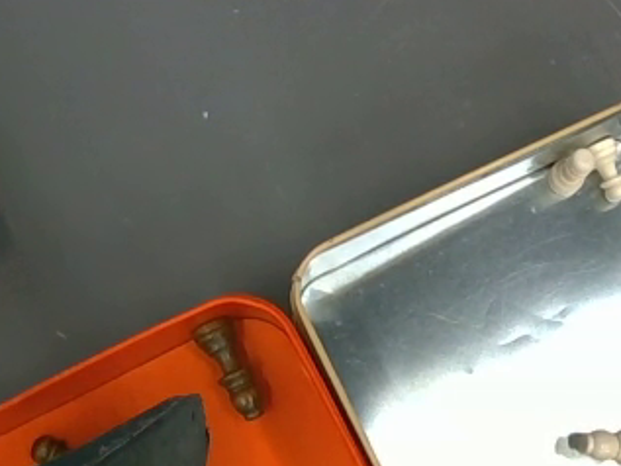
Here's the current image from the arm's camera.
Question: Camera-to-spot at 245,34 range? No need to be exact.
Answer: 36cm.

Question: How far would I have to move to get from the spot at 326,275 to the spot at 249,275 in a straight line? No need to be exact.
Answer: 3cm.

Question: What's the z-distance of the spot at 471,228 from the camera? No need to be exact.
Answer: 34cm.

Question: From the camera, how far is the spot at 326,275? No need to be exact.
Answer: 33cm.

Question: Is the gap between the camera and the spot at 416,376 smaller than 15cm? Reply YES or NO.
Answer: NO.

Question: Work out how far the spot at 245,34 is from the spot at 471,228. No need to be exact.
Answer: 13cm.

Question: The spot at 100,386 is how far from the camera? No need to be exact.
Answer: 32cm.

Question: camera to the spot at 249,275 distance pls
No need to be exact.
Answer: 33cm.

